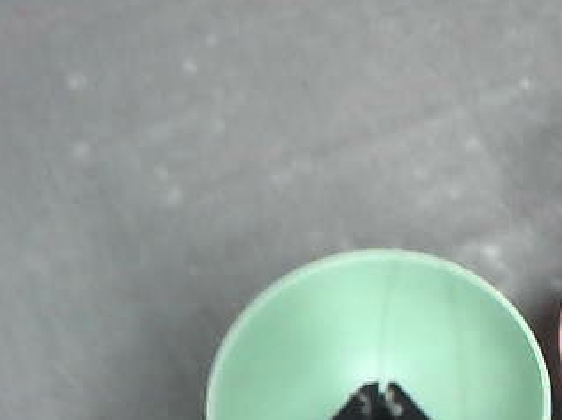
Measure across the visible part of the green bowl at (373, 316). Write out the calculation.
Physical span ≈ 15.1 cm
Edge pixels: (210, 378), (547, 371)
Span in the image = √((547 − 210)² + (378 − 371)²) = 337 px
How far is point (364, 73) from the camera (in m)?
0.59
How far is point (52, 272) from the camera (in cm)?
49.0
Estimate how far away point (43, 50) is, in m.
0.62
